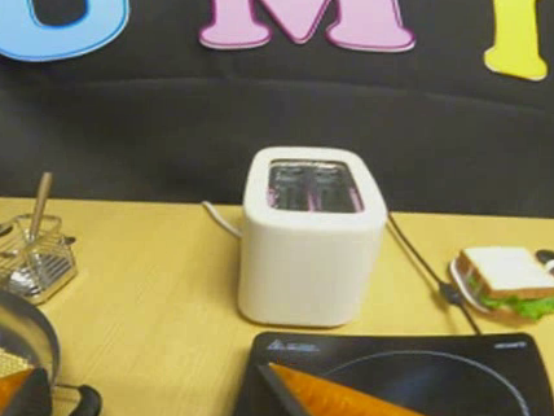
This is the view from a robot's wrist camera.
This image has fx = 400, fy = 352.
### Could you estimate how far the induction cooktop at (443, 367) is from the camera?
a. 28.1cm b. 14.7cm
a

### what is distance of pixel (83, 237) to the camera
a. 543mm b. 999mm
a

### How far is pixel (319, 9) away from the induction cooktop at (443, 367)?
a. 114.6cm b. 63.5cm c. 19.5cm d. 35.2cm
b

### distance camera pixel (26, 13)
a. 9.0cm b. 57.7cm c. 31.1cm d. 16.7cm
b

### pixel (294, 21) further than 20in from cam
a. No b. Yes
b

